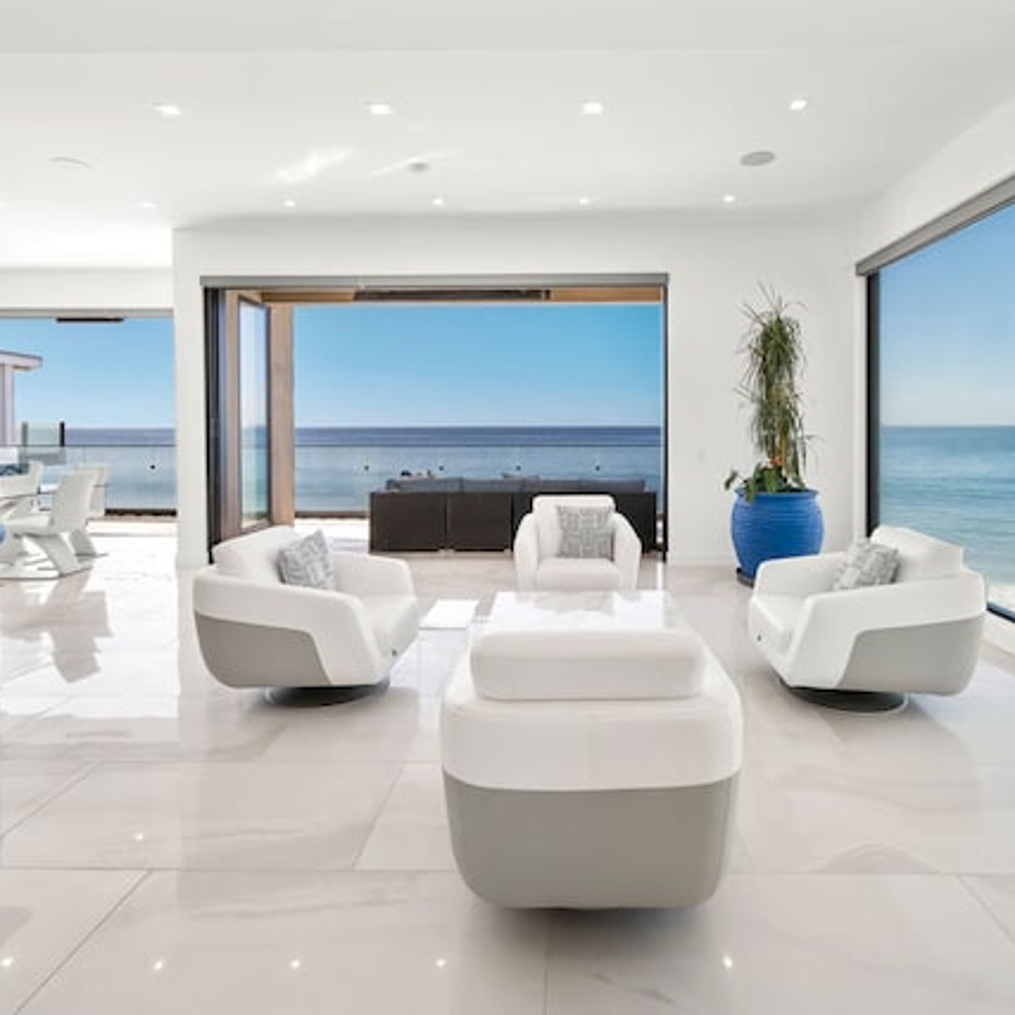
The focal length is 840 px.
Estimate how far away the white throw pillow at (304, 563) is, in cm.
412.7
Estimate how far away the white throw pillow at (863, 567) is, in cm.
396.9
